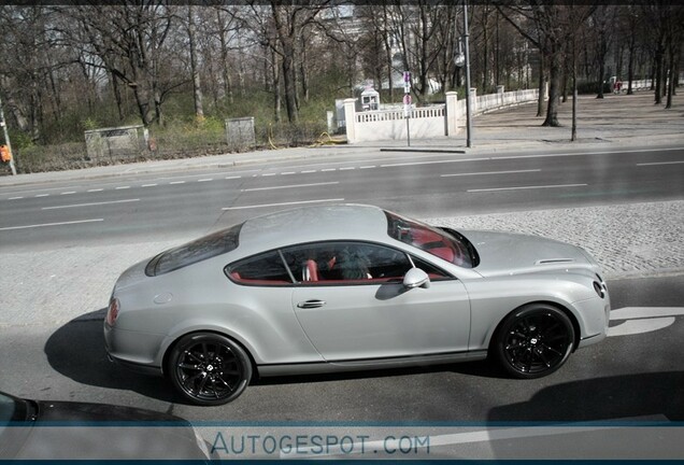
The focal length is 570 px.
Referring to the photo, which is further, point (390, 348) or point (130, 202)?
point (130, 202)

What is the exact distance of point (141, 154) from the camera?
29.7 meters

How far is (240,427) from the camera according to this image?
407 centimetres

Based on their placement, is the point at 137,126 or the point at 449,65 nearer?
the point at 137,126

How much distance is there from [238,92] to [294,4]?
1598 centimetres

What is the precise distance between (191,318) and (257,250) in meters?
0.72

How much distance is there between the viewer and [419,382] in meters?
4.53

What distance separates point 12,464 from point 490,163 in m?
17.8

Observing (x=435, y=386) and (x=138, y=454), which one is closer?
(x=138, y=454)

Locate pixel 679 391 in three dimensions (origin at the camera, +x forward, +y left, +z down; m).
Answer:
(4.12, -2.45, 1.15)

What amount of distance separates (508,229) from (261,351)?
562cm

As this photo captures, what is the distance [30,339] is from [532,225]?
7.15 meters

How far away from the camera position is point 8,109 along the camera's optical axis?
1459 inches

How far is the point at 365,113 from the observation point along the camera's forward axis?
1159 inches

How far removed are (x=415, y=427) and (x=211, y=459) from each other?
1524 millimetres

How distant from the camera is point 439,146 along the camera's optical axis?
2448 cm

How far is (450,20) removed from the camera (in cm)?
5166

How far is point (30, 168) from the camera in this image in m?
29.0

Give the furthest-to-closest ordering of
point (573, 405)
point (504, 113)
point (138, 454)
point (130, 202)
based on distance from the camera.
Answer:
1. point (504, 113)
2. point (130, 202)
3. point (573, 405)
4. point (138, 454)

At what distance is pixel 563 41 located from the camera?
2517 centimetres

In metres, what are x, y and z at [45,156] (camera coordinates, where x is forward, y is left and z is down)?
(29.16, 15.24, -3.90)

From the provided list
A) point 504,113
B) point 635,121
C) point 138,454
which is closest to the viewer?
point 138,454

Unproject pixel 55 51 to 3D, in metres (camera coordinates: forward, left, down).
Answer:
(36.25, 18.33, -11.59)
